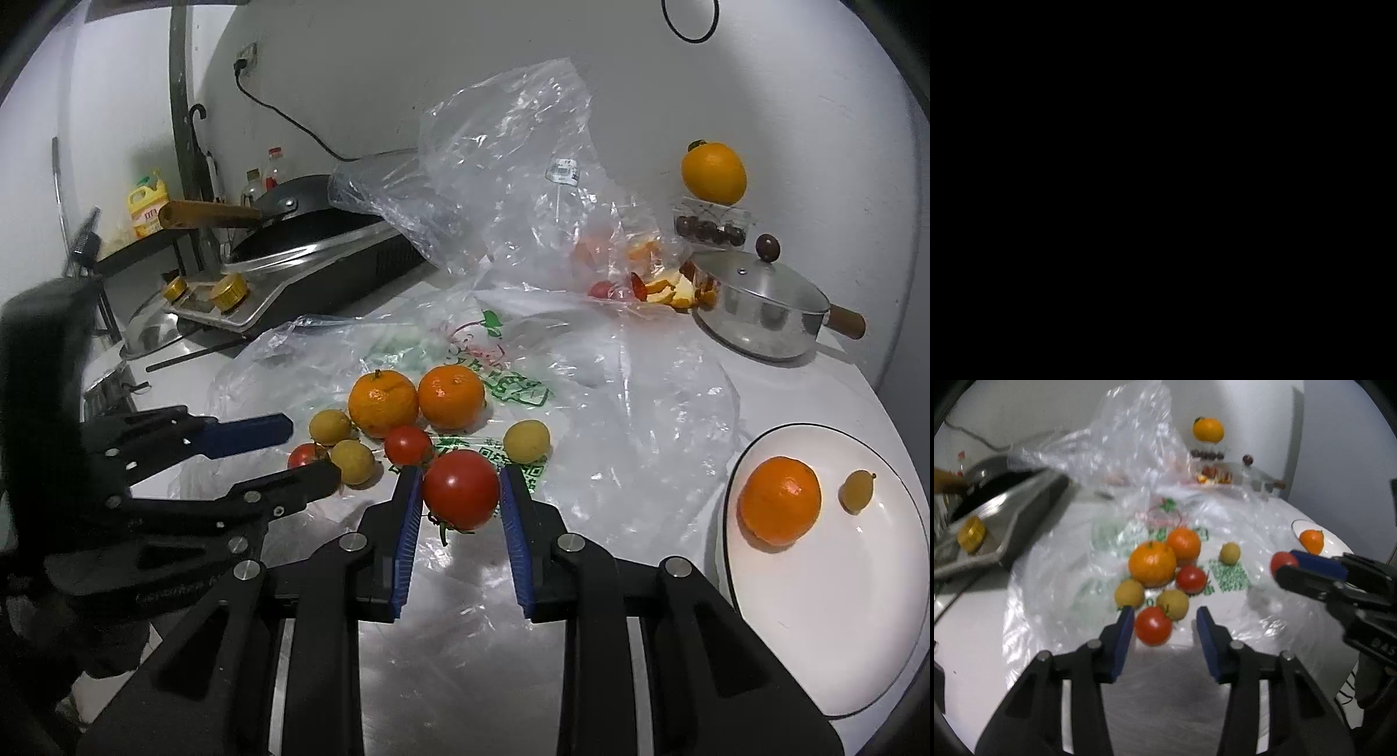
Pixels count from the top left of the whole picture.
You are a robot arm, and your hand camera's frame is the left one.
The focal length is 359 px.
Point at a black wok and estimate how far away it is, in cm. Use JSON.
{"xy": [303, 232], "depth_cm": 40.4}
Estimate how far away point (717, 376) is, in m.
0.16
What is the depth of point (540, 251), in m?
0.30
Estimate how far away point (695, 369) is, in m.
0.17
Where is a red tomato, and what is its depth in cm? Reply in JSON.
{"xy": [461, 488], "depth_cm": 11.1}
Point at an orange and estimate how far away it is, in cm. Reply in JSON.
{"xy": [714, 173], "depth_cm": 31.0}
